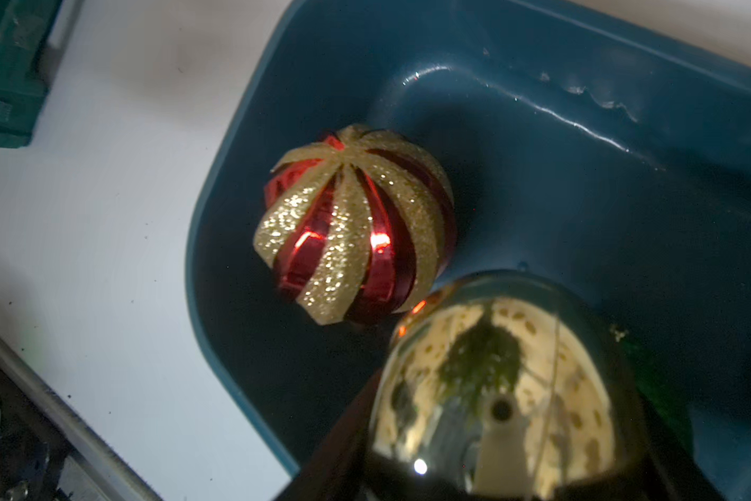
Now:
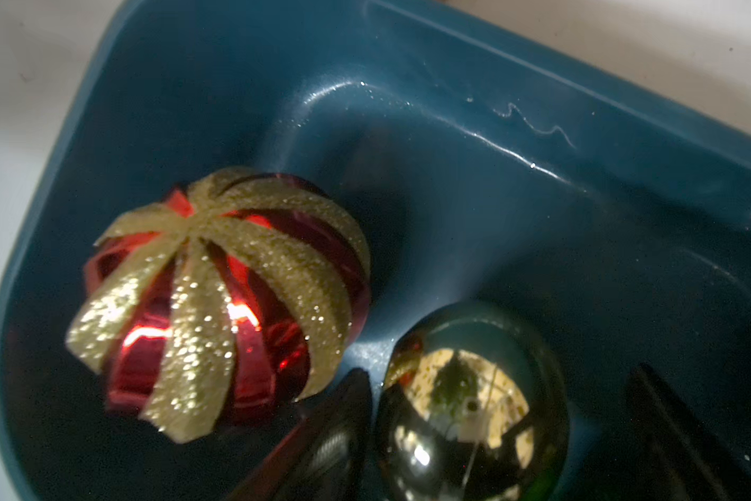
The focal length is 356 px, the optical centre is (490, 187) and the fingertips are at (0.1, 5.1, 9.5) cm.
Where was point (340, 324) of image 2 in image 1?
[439, 247]
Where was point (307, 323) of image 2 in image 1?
[417, 241]
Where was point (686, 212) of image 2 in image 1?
[734, 170]
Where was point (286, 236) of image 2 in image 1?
[406, 172]
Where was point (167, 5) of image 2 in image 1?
[321, 3]
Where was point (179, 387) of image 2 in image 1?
[331, 277]
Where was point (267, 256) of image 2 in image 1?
[394, 183]
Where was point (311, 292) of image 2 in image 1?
[422, 216]
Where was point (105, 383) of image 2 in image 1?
[278, 272]
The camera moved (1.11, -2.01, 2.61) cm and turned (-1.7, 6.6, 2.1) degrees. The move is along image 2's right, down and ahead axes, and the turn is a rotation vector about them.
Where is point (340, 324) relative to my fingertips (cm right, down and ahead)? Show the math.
Match in image 1: (439, 247)
Lens distortion: small
Without the rotation = (439, 247) rotated by (1.7, -6.6, -2.1) degrees = (399, 240)
Disparity in y = 240 − 324 = -84 px
Pixels from centre = 240 − 187 = 53 px
Depth = (focal length × move down − pixels from centre × move ahead) ÷ disparity = (356 × (-2.01) − 53 × 2.61) ÷ (-84) = (-715.56 − 138.33) ÷ (-84) = -853.89 ÷ (-84) = 10.2 cm
Right of the camera ≈ -4.3 cm
Down from the camera ≈ 3.7 cm
From the fingertips = (right, down, depth) − fingertips = (-4.3, 3.7, 10.2) − (0.1, 5.1, 9.5) = (-4.4, -1.4, 0.7) cm
Would closing now pinch that exact spot? maybe
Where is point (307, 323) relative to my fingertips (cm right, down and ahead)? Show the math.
Match in image 1: (417, 241)
Lens distortion: small
Without the rotation = (417, 241) rotated by (1.7, -6.6, -2.1) degrees = (375, 235)
Disparity in y = 235 − 323 = -88 px
Pixels from centre = 235 − 187 = 48 px
Depth = (focal length × move down − pixels from centre × move ahead) ÷ disparity = (356 × (-2.01) − 48 × 2.61) ÷ (-88) = (-715.56 − 125.28) ÷ (-88) = -840.84 ÷ (-88) = 9.6 cm
Right of the camera ≈ -4.9 cm
Down from the camera ≈ 3.4 cm
From the fingertips = (right, down, depth) − fingertips = (-4.9, 3.4, 9.6) − (0.1, 5.1, 9.5) = (-5.0, -1.7, 0.1) cm
Would closing now pinch that exact spot? no
